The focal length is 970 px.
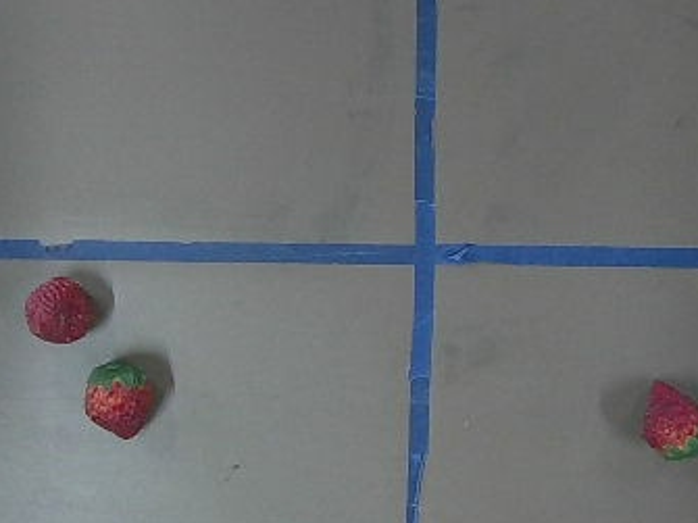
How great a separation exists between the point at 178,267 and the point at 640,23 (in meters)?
0.256

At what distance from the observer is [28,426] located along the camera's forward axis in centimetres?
49.0

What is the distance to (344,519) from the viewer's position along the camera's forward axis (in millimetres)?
490

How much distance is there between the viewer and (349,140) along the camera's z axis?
1.570 feet

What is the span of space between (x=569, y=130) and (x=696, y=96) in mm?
64

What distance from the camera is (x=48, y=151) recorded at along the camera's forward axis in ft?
1.580

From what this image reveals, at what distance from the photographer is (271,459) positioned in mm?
489

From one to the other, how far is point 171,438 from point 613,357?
22.7 cm

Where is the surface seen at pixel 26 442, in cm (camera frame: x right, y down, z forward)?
(-16.3, 9.2, 49.1)

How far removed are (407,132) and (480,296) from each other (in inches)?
3.50

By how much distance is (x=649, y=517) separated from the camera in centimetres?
48.7

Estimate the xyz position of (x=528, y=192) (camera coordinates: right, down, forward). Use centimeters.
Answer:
(8.9, -3.4, 47.8)

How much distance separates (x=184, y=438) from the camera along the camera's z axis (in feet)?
1.605

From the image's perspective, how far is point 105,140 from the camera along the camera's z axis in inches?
18.94

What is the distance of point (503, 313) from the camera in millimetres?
482

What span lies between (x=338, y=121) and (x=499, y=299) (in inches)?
4.65

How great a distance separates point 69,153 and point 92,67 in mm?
43

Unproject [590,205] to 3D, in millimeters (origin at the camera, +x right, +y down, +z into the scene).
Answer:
(120, -28, 478)
